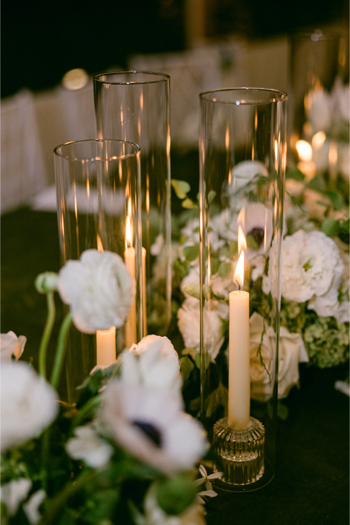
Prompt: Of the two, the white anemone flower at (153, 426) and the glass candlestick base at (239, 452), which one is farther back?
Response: glass candlestick base

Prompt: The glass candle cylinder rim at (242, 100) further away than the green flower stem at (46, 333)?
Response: yes

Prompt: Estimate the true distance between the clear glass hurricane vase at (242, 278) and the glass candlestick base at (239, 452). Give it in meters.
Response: 0.17

